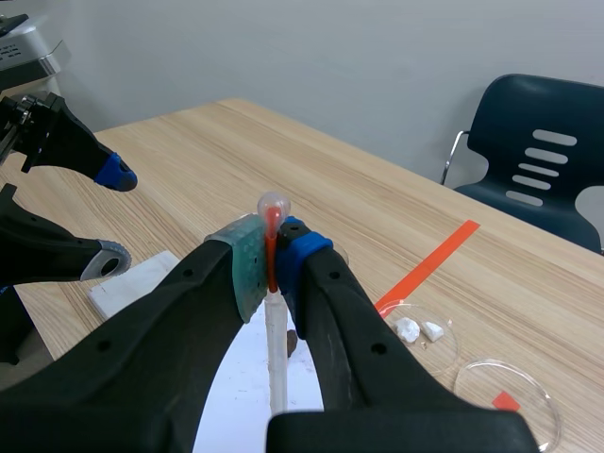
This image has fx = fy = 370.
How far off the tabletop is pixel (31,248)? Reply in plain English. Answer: Its height is 192 mm.
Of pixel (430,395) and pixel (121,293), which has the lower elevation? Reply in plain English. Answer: It's pixel (121,293).
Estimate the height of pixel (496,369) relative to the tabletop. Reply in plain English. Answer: It's 0 mm up.
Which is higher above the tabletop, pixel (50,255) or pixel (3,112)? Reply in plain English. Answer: It's pixel (3,112).
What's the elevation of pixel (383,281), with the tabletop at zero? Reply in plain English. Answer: Its height is 0 mm.
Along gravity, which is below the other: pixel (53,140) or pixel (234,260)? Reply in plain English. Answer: It's pixel (53,140).
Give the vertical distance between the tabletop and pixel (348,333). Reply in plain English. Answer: Its height is 271 mm.
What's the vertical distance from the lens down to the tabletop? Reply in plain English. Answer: The camera is at 330 mm.
